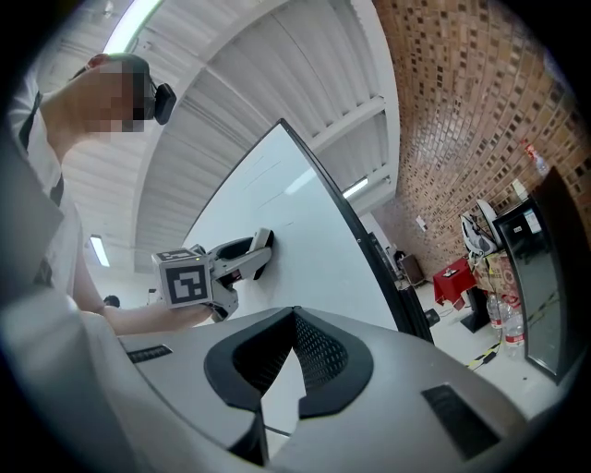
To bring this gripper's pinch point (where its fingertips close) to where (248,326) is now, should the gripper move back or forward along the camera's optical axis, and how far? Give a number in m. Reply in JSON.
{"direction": "back", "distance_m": 0.030}

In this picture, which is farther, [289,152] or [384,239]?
[384,239]

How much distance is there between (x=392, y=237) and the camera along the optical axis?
16.238 ft

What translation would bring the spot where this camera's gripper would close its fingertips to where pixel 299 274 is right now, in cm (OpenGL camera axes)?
(1.8, -2.4, -16.3)

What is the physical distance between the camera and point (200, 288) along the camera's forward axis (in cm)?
16.4

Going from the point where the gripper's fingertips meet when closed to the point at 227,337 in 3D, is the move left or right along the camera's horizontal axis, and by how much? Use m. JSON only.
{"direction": "left", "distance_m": 0.030}

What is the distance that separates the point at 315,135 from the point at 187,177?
1916 mm

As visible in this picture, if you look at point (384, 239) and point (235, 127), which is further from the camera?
point (384, 239)

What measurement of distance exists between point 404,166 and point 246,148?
8.877ft

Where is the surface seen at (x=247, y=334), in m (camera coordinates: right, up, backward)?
(-0.027, -0.057, -0.068)

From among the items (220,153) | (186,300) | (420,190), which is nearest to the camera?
(186,300)

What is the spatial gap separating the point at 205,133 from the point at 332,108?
1647 millimetres

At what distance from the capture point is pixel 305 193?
30.0cm

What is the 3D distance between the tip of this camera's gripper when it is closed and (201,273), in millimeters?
131

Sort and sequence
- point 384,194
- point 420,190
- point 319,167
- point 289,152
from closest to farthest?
1. point 319,167
2. point 289,152
3. point 420,190
4. point 384,194

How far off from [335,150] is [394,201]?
2.668m

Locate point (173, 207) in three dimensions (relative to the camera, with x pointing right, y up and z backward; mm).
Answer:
(-1959, 466, -1816)

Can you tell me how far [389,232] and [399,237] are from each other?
0.462m

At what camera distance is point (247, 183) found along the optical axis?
0.446m

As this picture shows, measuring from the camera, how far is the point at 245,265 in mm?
228

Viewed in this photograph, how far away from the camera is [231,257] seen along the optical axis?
0.288 m

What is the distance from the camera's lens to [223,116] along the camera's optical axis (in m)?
1.151

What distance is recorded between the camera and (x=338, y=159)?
2.246 meters

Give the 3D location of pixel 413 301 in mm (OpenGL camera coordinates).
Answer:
(186, -102, -165)

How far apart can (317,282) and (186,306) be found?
21.9 cm

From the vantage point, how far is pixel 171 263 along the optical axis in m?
0.136
